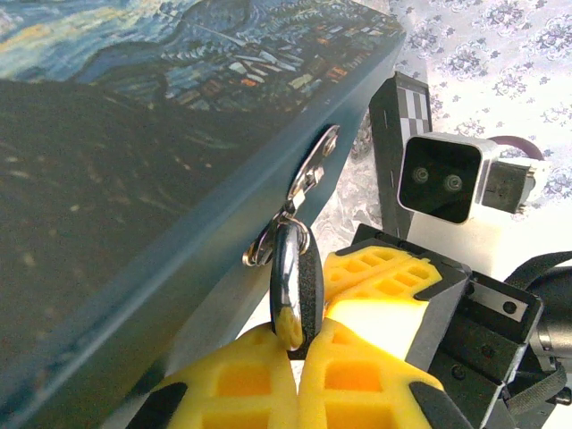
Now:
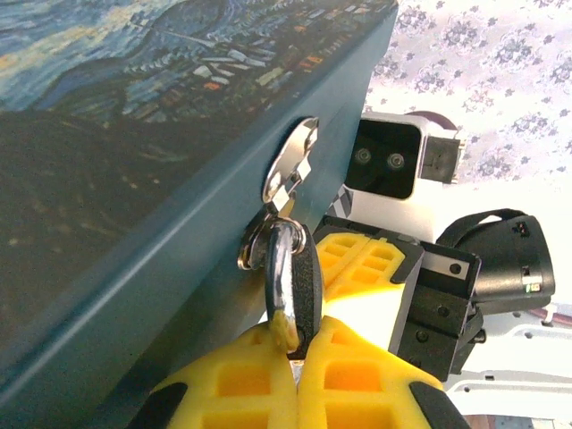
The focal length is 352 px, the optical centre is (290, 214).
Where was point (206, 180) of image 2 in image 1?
moved
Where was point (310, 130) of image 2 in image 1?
moved
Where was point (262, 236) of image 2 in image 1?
moved
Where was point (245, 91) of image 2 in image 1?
moved
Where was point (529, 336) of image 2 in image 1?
out of view
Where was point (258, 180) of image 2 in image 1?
moved
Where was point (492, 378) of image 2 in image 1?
out of view
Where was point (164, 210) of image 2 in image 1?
moved
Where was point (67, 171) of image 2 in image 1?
moved
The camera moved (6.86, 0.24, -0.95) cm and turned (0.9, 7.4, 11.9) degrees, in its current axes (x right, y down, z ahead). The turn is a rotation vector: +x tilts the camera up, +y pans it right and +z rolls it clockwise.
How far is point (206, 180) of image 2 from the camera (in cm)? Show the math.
Same point in image 1: it moved, so can't triangulate
Depth by eye ~ 5.7 cm
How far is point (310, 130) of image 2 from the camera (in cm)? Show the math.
Same point in image 1: it moved, so can't triangulate
Depth by eye ~ 8.1 cm
